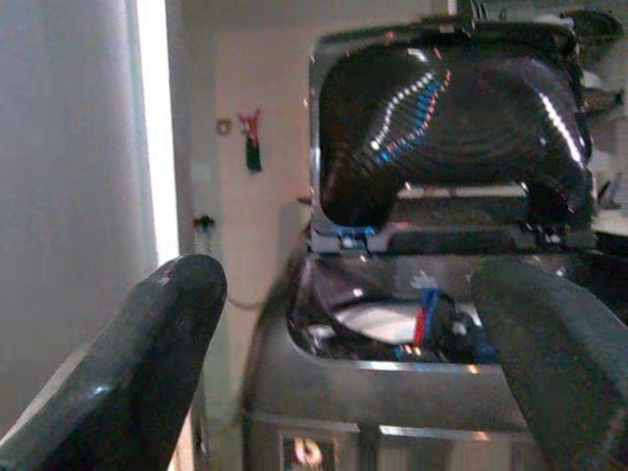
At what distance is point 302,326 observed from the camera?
1.234 ft

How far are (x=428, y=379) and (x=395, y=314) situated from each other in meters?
0.382

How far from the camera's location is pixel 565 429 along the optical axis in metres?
0.067

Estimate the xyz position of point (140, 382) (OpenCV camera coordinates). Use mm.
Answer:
(-28, 23, 62)

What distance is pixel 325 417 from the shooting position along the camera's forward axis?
1.055 feet

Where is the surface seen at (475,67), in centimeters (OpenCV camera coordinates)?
(24.7, -27.7, 62.4)

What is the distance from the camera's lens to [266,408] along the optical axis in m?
0.334

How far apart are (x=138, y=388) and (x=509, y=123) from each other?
67.5 cm

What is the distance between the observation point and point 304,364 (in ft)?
1.078

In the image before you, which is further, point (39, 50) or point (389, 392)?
point (389, 392)

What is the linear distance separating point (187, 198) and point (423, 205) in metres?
0.475

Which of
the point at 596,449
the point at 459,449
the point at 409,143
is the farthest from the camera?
the point at 409,143

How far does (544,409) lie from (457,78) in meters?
0.646

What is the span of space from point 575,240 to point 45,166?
71.4cm

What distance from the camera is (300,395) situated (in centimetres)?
32.7

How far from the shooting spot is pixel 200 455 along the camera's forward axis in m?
0.327

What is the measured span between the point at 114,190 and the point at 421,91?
1.693 ft

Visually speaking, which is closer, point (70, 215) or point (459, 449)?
point (70, 215)

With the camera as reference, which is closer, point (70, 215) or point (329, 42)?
point (70, 215)

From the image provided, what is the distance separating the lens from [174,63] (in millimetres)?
280

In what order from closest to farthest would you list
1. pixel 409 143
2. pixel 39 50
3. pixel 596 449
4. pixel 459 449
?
pixel 596 449, pixel 39 50, pixel 459 449, pixel 409 143

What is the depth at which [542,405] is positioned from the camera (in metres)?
0.074

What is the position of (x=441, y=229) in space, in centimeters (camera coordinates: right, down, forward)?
(20.2, -1.7, 66.3)
